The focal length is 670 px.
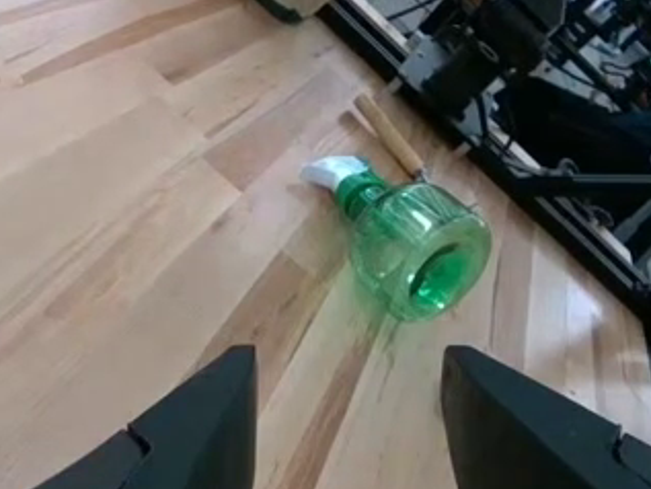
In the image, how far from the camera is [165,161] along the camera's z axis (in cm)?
42.9

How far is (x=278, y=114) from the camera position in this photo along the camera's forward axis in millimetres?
567

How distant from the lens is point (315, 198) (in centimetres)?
52.0

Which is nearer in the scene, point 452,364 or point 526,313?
point 452,364

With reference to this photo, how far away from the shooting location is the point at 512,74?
0.755 meters

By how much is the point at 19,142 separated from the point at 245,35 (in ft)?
1.035

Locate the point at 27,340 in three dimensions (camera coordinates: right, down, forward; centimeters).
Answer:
(-13.2, 4.2, 28.5)

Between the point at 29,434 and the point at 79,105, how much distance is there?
22.4 cm

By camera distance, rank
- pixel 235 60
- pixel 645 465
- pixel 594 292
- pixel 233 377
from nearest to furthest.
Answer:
pixel 645 465 < pixel 233 377 < pixel 235 60 < pixel 594 292

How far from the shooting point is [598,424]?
0.077m

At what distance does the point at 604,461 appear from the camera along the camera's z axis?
68 mm

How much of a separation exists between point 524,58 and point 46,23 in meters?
0.496

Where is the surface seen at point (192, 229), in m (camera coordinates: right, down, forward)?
(-0.082, -0.009, 0.403)

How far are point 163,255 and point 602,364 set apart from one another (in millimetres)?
490

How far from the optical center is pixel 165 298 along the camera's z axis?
1.159 feet

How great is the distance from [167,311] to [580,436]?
0.977ft

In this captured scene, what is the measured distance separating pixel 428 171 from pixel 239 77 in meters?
0.231

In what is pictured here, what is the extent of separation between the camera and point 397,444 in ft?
1.310

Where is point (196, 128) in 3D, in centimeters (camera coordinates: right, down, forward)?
(-9.3, -8.3, 47.5)

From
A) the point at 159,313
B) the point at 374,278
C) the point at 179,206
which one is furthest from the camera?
the point at 374,278

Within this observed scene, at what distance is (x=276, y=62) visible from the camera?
63.3cm

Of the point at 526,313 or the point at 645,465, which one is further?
the point at 526,313

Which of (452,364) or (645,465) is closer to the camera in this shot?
(645,465)
